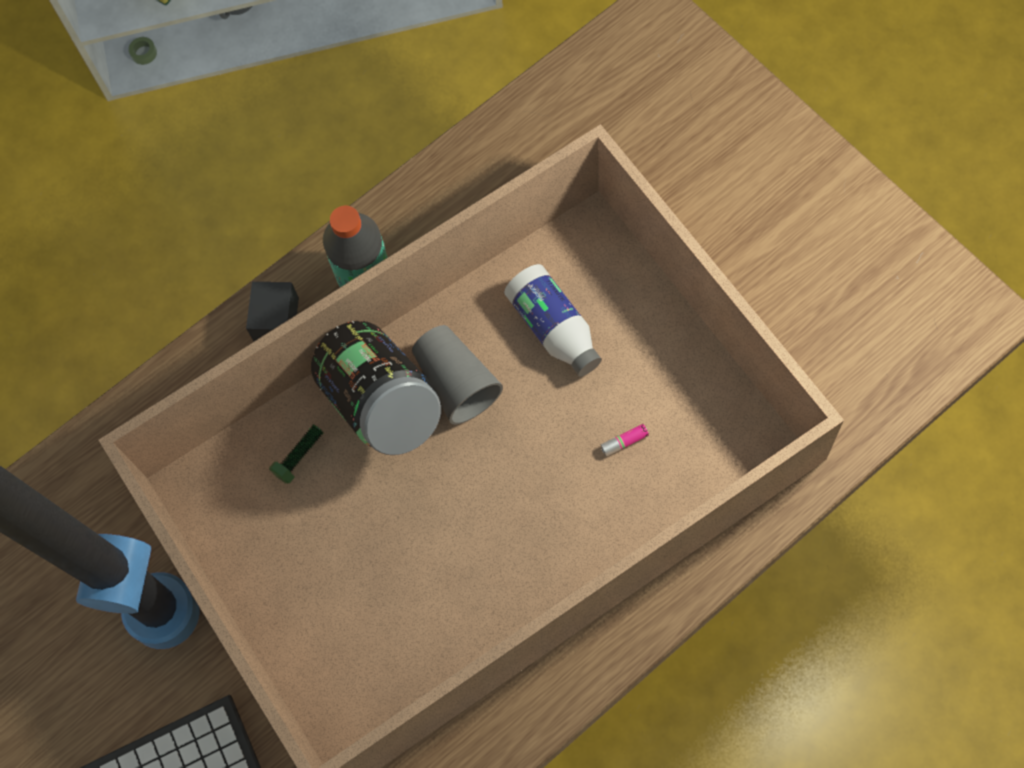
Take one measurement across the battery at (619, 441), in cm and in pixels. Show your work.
Actual size ≈ 5.1 cm
Edges: (602, 450), (646, 429)
Size in the image = √((646 − 602)² + (450 − 429)²) = 49 px
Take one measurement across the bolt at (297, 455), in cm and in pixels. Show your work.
Actual size ≈ 6.7 cm
Edges: (277, 477), (322, 431)
Size in the image = √((322 − 277)² + (477 − 431)²) = 64 px
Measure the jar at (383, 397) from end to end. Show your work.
Actual size ≈ 15.4 cm
Edges: (325, 335), (424, 441)
Size in the image = √((424 − 325)² + (441 − 335)²) = 145 px
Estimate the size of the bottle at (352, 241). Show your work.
Actual size ≈ 5.8 cm
Edges: (326, 252), (379, 231)
Size in the image = √((379 − 326)² + (252 − 231)²) = 57 px
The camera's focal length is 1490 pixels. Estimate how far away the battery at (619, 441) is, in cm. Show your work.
Depth = focal length × actual size ÷ size in the image = 1490 × 5.1 ÷ 49 = 155.1 cm
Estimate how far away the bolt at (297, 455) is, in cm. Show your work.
Depth = focal length × actual size ÷ size in the image = 1490 × 6.7 ÷ 64 = 156.0 cm
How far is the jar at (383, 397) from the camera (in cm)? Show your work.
Depth = focal length × actual size ÷ size in the image = 1490 × 15.4 ÷ 145 = 158.2 cm
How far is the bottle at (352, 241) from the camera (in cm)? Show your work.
Depth = focal length × actual size ÷ size in the image = 1490 × 5.8 ÷ 57 = 151.6 cm
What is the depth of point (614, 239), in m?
1.634
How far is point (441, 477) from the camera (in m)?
1.548
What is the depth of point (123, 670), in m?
1.497
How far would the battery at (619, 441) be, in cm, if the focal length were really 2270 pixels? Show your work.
Depth = focal length × actual size ÷ size in the image = 2270 × 5.1 ÷ 49 = 236.3 cm
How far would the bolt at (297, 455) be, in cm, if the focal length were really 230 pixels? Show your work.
Depth = focal length × actual size ÷ size in the image = 230 × 6.7 ÷ 64 = 24.1 cm
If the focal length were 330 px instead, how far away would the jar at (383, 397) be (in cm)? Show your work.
Depth = focal length × actual size ÷ size in the image = 330 × 15.4 ÷ 145 = 35.0 cm
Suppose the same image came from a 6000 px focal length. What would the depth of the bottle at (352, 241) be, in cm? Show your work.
Depth = focal length × actual size ÷ size in the image = 6000 × 5.8 ÷ 57 = 610.5 cm
